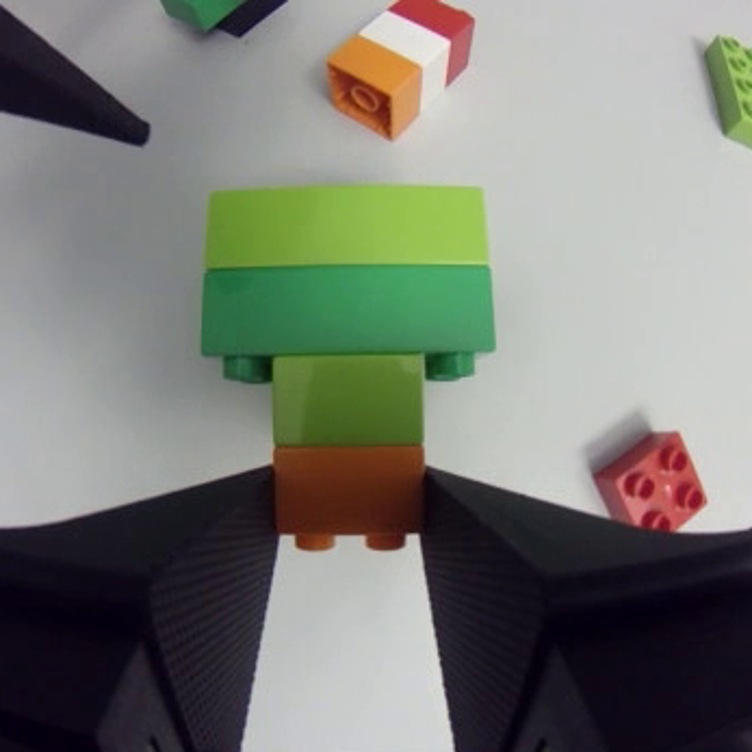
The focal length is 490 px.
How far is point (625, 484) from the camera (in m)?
0.142
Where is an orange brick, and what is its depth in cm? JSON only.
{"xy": [347, 490], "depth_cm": 9.9}
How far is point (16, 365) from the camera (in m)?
0.184
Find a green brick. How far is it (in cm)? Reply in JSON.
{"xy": [315, 224], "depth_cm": 10.4}
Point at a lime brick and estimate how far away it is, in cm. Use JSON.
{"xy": [347, 397], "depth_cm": 10.1}
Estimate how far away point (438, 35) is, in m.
0.162
